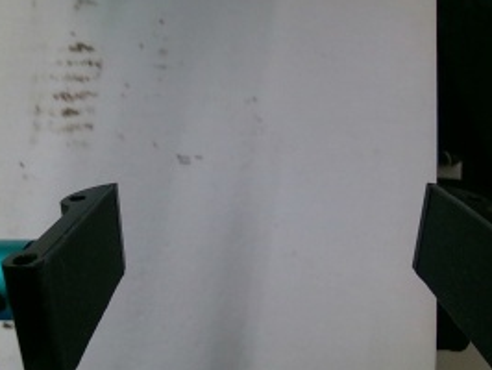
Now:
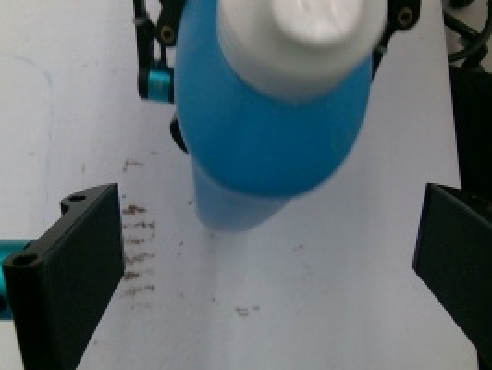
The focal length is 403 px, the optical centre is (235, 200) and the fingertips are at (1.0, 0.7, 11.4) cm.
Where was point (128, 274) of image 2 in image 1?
[69, 112]
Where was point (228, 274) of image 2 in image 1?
[173, 121]
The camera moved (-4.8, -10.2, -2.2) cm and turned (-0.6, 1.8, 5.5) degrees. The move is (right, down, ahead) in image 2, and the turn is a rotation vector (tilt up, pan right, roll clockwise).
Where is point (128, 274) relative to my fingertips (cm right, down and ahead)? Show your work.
In image 1: (69, 112)
Lens distortion: small
Without the rotation = (69, 112) rotated by (0.6, -1.8, -5.5) degrees = (46, 124)
Parallax in y = 124 - 274 = -150 px
Pixels from centre = 124 - 200 = -76 px
Depth = (focal length * move down - pixels from centre * move ahead) / parallax = (403 * (-10.2) - (-76) * (-2.2)) / (-150) = (-4110.6 - 167.2) / (-150) = -4277.8 / (-150) = 28.5 cm
Right of the camera = (x - centre x) * depth / focal length = (128 - 235) * 28.5 / 403 = -7.6 cm
Down from the camera = (y - centre y) * depth / focal length = (274 - 200) * 28.5 / 403 = 5.2 cm
From the fingertips = (right, down, depth) - fingertips = (-7.6, 5.2, 28.5) - (1.0, 0.7, 11.4) = (-8.6, 4.5, 17.1) cm
Between the fingers? no
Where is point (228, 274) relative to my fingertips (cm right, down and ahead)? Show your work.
In image 1: (173, 121)
Lens distortion: small
Without the rotation = (173, 121) rotated by (0.6, -1.8, -5.5) degrees = (152, 123)
Parallax in y = 123 - 274 = -151 px
Pixels from centre = 123 - 200 = -77 px
Depth = (focal length * move down - pixels from centre * move ahead) / parallax = (403 * (-10.2) - (-77) * (-2.2)) / (-151) = (-4110.6 - 169.4) / (-151) = -4280 / (-151) = 28.3 cm
Right of the camera = (x - centre x) * depth / focal length = (228 - 235) * 28.3 / 403 = -0.5 cm
Down from the camera = (y - centre y) * depth / focal length = (274 - 200) * 28.3 / 403 = 5.2 cm
From the fingertips = (right, down, depth) - fingertips = (-0.5, 5.2, 28.3) - (1.0, 0.7, 11.4) = (-1.5, 4.5, 16.9) cm
Between the fingers? no
